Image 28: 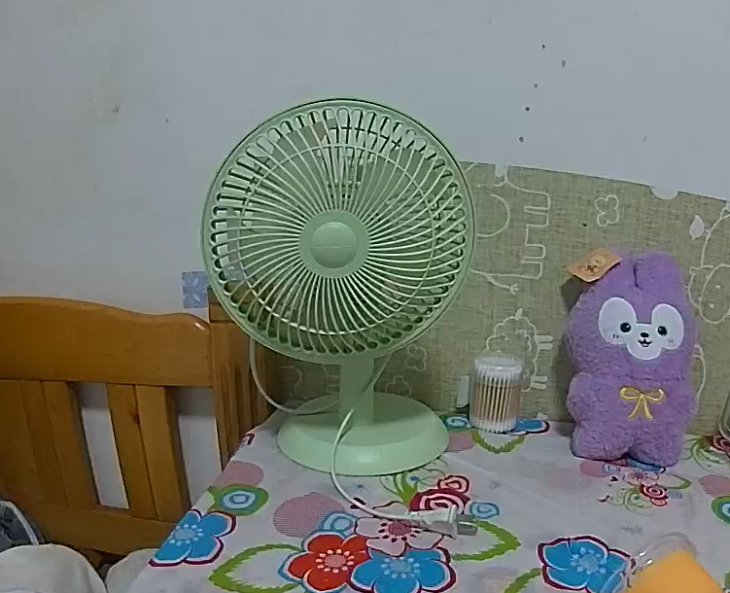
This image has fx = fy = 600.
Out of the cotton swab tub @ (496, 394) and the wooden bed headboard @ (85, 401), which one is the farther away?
The wooden bed headboard sits farther back.
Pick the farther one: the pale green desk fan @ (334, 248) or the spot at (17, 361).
My answer is the spot at (17, 361).
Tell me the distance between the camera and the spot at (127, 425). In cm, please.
The depth is 74 centimetres.
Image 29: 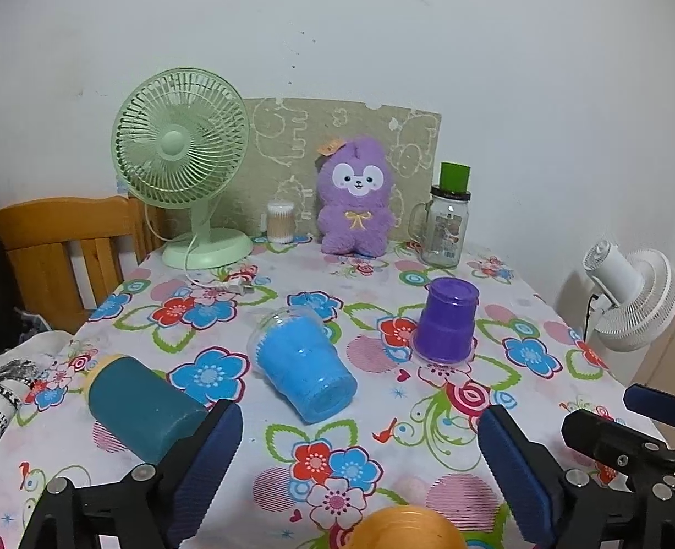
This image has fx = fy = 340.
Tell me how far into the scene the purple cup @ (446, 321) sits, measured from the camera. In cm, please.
33 centimetres.
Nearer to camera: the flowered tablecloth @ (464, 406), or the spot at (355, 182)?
The flowered tablecloth @ (464, 406).
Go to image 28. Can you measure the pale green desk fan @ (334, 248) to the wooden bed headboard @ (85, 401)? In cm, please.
Best guess: 51 centimetres.
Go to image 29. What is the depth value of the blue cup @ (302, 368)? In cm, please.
About 26 centimetres from the camera.
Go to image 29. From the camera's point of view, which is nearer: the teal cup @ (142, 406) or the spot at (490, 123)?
Looks like the teal cup @ (142, 406).
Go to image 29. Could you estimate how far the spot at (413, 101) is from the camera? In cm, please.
It's roughly 61 centimetres from the lens.
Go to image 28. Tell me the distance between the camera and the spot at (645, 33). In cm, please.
Roughly 57 centimetres from the viewpoint.
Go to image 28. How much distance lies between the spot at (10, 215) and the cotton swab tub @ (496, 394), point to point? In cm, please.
I get 71 centimetres.
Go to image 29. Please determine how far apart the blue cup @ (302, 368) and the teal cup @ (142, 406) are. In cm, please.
Somewhere around 13 centimetres.
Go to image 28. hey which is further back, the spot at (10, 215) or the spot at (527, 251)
The spot at (10, 215) is more distant.
